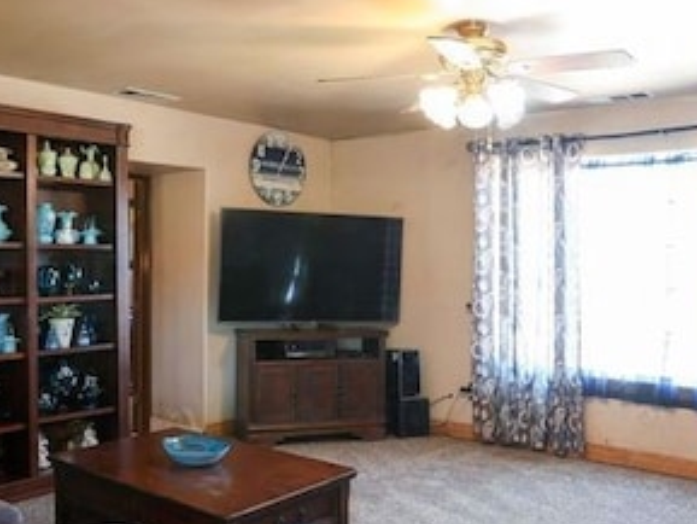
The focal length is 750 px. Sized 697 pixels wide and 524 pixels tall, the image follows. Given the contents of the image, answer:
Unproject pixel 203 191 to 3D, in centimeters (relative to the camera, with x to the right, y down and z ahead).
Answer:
(-103, -51, 542)

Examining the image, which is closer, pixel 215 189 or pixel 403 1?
pixel 403 1

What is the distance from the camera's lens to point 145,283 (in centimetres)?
575

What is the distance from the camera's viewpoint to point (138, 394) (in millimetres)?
5683

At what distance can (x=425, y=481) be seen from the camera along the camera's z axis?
4367 millimetres

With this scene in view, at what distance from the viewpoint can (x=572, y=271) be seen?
4.88 meters

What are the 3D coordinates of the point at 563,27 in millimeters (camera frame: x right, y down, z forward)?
(915, -995, 3140)

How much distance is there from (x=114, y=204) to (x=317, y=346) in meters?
1.89

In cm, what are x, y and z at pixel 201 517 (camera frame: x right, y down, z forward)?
(-49, 85, 257)

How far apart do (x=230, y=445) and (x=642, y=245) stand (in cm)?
291

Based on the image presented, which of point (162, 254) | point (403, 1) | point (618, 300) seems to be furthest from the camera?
point (162, 254)

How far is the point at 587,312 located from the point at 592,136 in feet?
3.78

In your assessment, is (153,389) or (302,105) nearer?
(302,105)

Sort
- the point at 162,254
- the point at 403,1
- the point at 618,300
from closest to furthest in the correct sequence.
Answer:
the point at 403,1 → the point at 618,300 → the point at 162,254

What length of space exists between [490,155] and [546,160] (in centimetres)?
42

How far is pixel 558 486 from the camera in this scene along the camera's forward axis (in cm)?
429

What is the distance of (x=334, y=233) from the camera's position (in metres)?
5.58

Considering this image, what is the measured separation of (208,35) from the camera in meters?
3.33

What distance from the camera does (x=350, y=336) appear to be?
5.58 m

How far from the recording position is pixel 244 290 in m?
5.40

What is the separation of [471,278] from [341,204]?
138 centimetres

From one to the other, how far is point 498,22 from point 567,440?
9.68ft

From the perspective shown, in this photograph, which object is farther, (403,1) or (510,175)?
(510,175)
